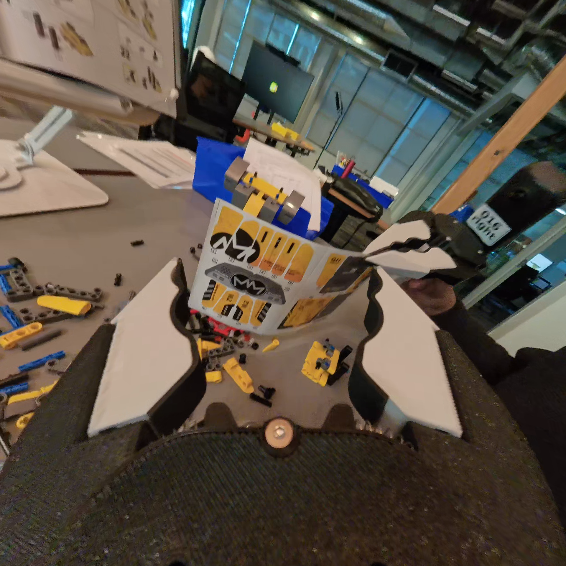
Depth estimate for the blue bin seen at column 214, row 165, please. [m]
0.484 m.
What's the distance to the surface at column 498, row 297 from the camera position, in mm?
4142 mm.
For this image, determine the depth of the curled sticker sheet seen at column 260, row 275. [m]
0.202 m.
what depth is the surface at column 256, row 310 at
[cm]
22.3 cm.
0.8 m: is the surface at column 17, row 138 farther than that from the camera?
Nope.
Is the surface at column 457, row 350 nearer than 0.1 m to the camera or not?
Yep.
